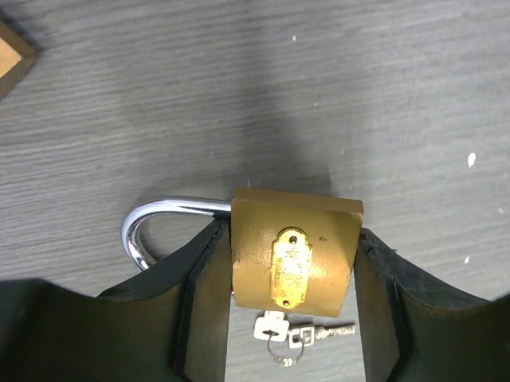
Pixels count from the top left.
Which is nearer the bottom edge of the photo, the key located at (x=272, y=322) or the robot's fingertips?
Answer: the key located at (x=272, y=322)
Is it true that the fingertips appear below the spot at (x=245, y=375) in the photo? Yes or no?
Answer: no
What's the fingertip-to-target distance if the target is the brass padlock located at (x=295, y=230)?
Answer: 0.023 metres
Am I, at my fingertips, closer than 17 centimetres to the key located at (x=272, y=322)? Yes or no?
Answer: yes
